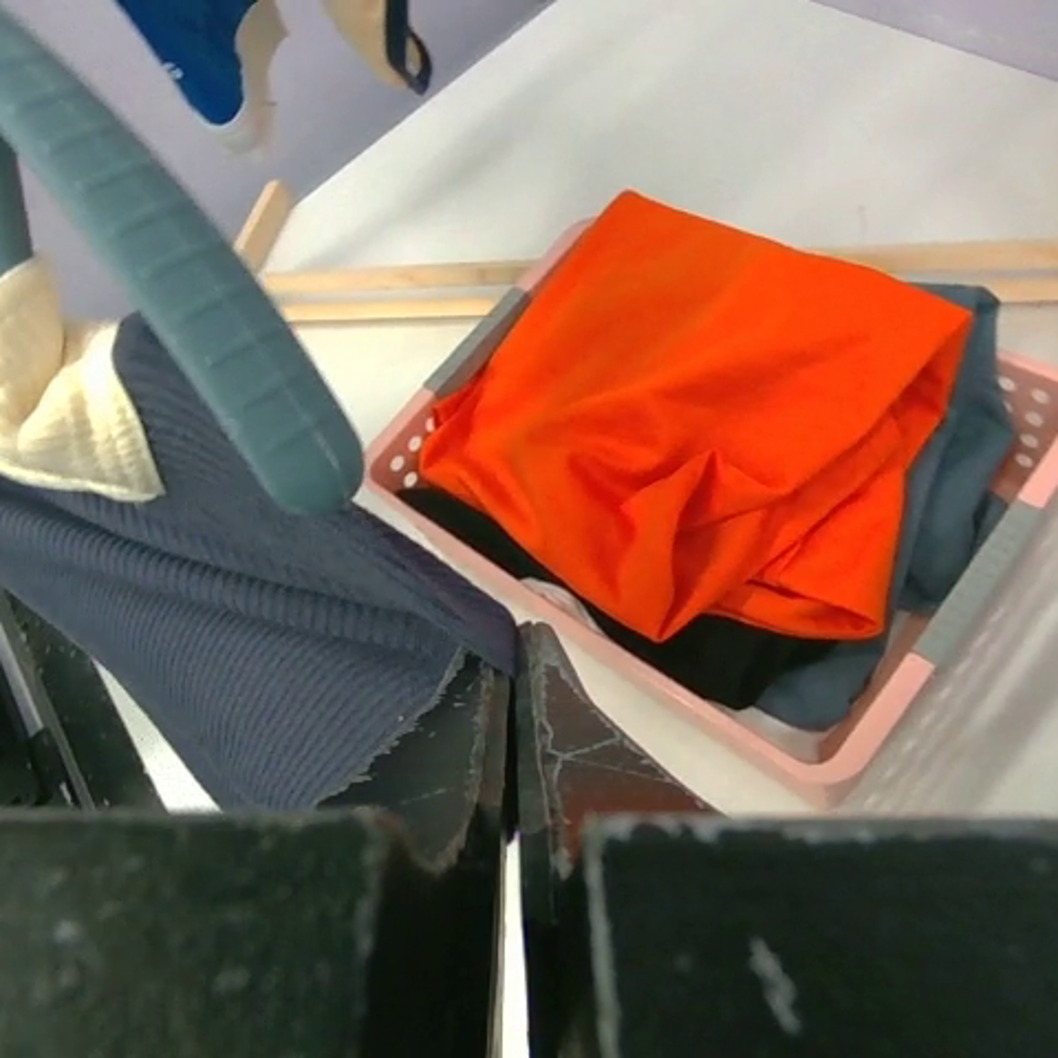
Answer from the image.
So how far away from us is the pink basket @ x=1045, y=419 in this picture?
0.417 m
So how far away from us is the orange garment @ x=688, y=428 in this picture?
0.429 m
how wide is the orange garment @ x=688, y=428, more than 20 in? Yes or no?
no
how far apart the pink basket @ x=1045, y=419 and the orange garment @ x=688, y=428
0.156 m
